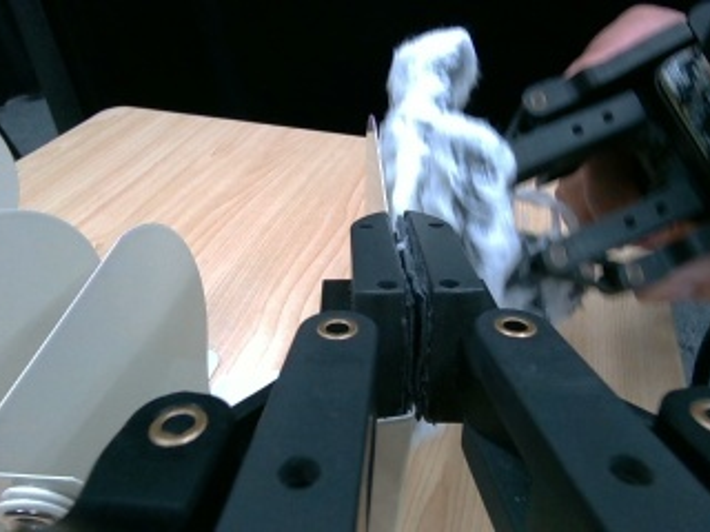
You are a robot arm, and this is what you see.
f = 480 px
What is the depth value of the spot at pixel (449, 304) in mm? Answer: 83 millimetres
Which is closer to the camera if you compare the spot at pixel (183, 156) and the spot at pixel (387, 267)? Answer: the spot at pixel (387, 267)
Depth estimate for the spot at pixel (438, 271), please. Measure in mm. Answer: 88 millimetres
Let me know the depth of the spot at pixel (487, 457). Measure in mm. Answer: 75 millimetres
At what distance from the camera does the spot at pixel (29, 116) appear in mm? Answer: 1914 millimetres
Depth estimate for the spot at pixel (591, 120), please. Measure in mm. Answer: 147 millimetres
